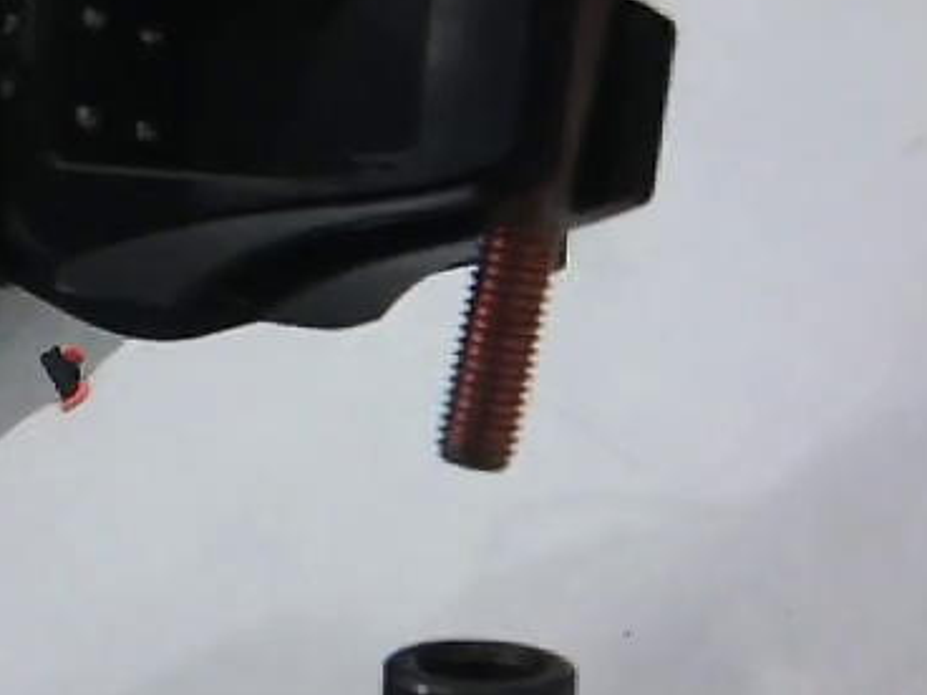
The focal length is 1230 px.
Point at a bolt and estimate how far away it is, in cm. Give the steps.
Pixel: (489, 394)
Edges: (473, 469), (525, 231)
Apparent span = sqrt((525 - 473)^2 + (469 - 231)^2) = 244 px
True span: about 2.5 cm
Depth = focal length * true span / apparent span = 1230 * 2.5 / 244 = 12.6 cm
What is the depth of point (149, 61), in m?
0.14
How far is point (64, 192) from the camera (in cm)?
14.3
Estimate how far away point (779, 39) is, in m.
0.52
